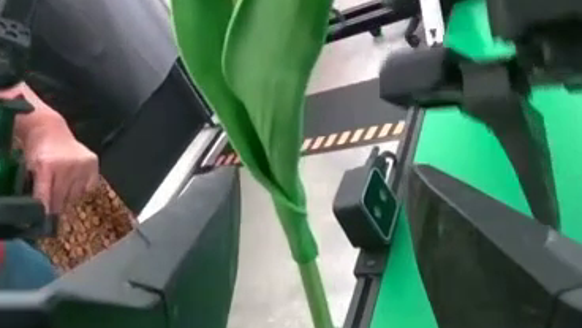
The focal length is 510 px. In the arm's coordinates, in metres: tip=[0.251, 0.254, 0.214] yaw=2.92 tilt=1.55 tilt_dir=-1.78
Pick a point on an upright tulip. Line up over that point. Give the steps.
Upright tulip: at (245, 26)
Where the gripper would land: (326, 187)
Error right in the image ≈ 0.005 m (as if seen from straight overhead; perspective puts the point's pixel left of the landing spot)
Error up in the image ≈ -0.009 m (as if seen from straight overhead; perspective puts the point's pixel above the landing spot)
Image right, in the arm's axes = (cos(yaw), sin(yaw)) = (cos(2.92), sin(2.92)) = (-0.976, 0.220)
Image up, in the arm's axes = (-sin(yaw), cos(yaw)) = (-0.220, -0.976)
Move = error right × image right + error up × image up = 0.005 × (-0.976, 0.220) + (-0.009) × (-0.220, -0.976) = (-0.003, 0.010) m
Target = tip + move = (0.251, 0.254) + (-0.003, 0.010) = (0.248, 0.264) m
Length of the move = √((-0.003)² + 0.010²) = 0.010 m
Lined up to begin with (within 0.02 m)? 0.010 < 0.02, so yes
